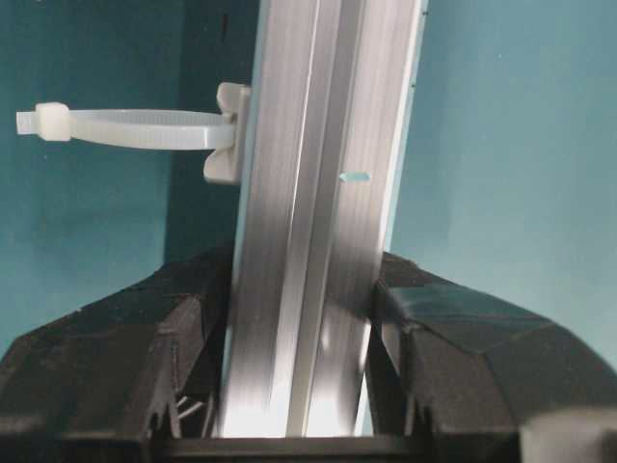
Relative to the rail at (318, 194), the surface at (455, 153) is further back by 5.2 centimeters.
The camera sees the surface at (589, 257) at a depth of 17.9 centimeters.
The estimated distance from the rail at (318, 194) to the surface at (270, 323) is 2.7 centimeters.
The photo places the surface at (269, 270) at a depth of 11.9 centimeters.
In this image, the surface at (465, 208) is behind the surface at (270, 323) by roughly 5.2 centimeters.
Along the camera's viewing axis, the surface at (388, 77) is 11.4 centimeters out.
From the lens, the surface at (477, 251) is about 17.7 centimeters away.
